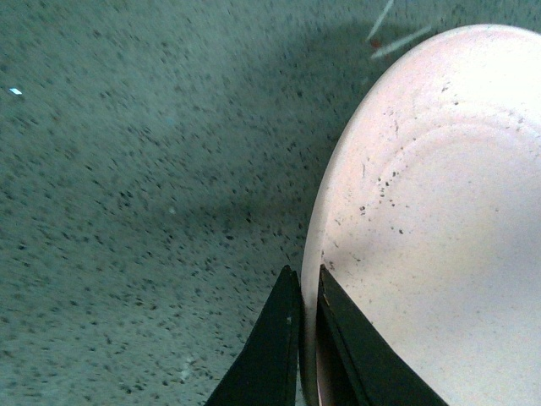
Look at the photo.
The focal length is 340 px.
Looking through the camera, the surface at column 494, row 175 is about 0.16 m away.
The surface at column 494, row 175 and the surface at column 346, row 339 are 0.13 m apart.
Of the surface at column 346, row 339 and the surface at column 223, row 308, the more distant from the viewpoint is the surface at column 223, row 308.
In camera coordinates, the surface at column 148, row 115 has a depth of 0.15 m.
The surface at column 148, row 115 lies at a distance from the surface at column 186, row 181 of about 0.03 m.
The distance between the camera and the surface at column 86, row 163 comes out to 0.14 m.
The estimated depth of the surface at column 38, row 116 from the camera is 0.14 m.
